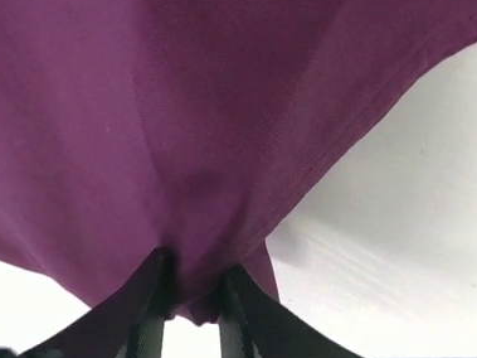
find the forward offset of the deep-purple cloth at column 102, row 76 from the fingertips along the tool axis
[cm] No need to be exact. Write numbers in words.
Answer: Three centimetres
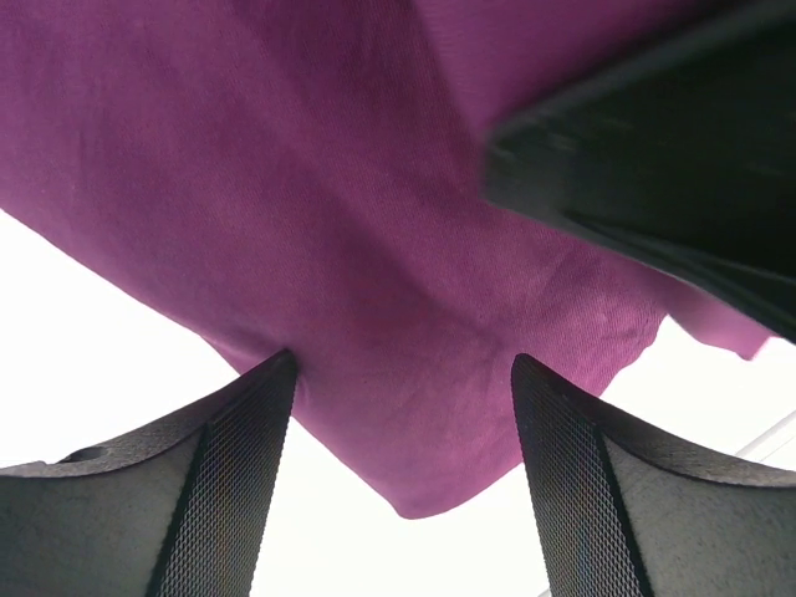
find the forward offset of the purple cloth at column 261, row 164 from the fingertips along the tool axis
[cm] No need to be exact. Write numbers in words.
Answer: Three centimetres
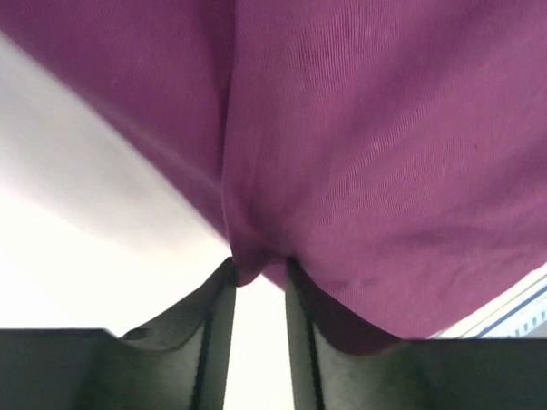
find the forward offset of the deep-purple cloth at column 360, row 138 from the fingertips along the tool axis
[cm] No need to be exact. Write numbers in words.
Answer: Two centimetres
